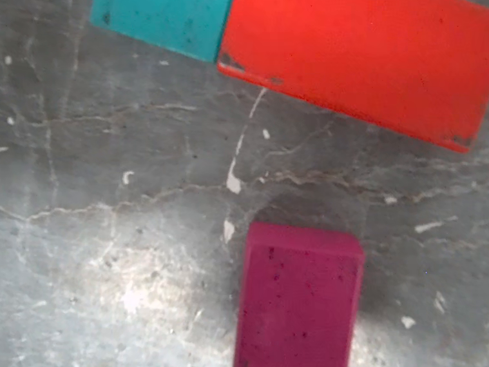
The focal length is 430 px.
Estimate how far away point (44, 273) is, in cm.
12.0
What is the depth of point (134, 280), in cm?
12.0
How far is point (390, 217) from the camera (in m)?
0.115
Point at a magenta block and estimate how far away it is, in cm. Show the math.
Pixel: (295, 346)
Edge pixels: (235, 348), (348, 362)
Size in the image = sqrt((348 - 235)^2 + (362 - 348)^2) = 114 px
Real size: about 2.7 cm
Depth = focal length * real size / size in the image = 430 * 2.7 / 114 = 10.2 cm
